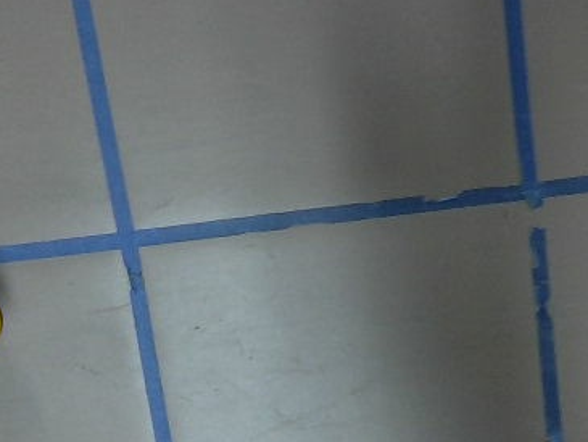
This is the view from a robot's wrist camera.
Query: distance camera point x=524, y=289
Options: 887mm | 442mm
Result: 442mm
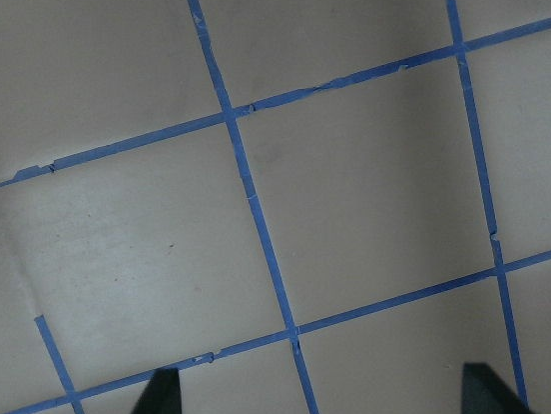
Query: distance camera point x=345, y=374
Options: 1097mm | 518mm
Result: 518mm
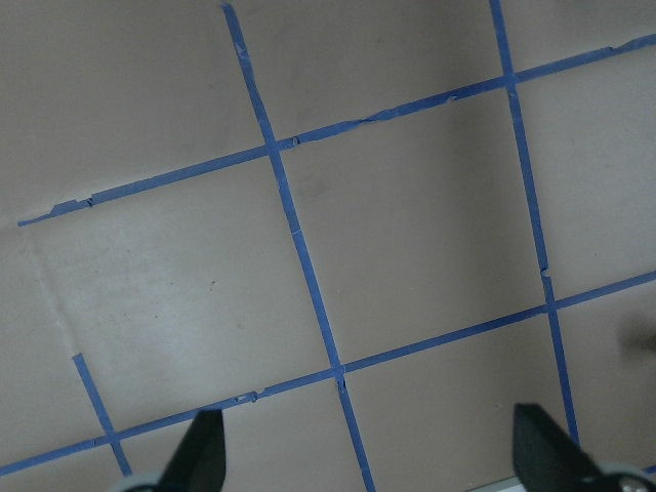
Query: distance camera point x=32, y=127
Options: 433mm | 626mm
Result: 433mm
